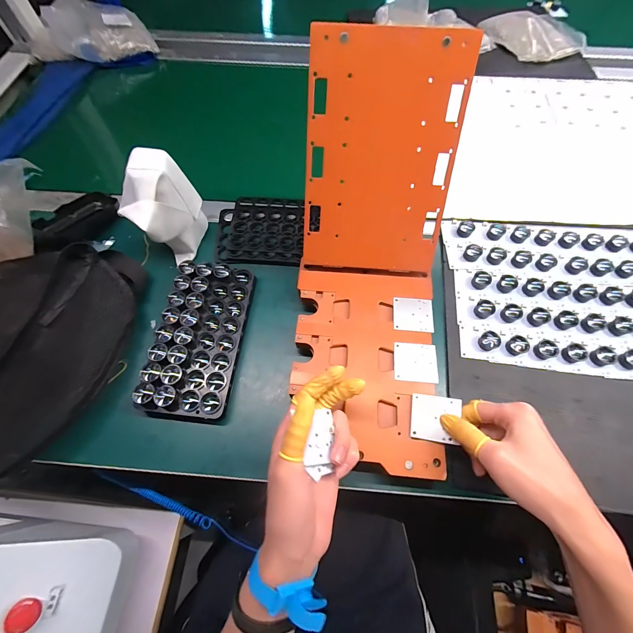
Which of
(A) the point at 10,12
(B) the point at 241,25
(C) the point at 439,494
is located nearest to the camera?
(C) the point at 439,494

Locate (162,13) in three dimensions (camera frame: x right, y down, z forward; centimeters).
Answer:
(-48.7, -96.2, 97.9)

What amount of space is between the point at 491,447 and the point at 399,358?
0.401 ft

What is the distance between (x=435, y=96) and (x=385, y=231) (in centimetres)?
13.8

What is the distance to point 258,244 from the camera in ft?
1.48

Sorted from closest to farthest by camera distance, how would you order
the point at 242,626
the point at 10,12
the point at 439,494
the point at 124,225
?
1. the point at 242,626
2. the point at 439,494
3. the point at 124,225
4. the point at 10,12

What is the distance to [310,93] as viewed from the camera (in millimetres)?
315

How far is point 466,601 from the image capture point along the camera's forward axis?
2.084 feet

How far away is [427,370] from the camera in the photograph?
1.134ft

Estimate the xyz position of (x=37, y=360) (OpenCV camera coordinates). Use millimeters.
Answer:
(-319, 51, 353)

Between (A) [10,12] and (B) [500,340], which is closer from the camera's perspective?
(B) [500,340]

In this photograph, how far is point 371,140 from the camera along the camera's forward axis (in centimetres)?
33.3

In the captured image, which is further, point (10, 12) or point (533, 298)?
point (10, 12)

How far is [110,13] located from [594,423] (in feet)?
3.81

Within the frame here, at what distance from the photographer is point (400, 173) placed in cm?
34.6

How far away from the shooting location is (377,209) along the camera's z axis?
364 mm

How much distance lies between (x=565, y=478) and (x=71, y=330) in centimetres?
52.4

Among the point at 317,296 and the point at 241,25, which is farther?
the point at 241,25

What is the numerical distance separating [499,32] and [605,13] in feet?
1.80

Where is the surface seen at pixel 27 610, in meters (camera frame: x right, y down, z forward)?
(-0.308, 0.313, 0.328)

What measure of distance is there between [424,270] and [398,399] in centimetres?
16.6

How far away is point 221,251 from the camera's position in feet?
1.48

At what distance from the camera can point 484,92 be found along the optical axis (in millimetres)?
587
